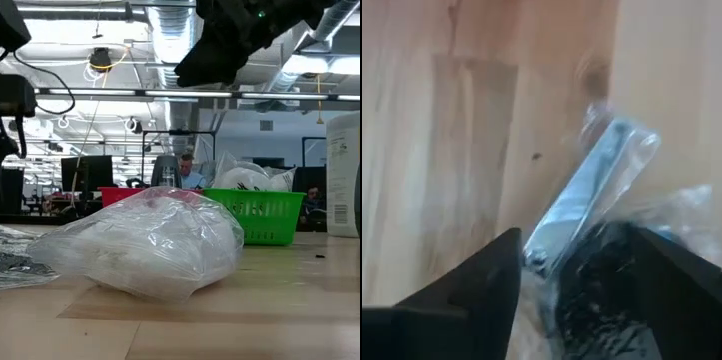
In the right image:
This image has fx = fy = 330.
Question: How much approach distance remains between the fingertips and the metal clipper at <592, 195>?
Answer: 3.0 cm forward.

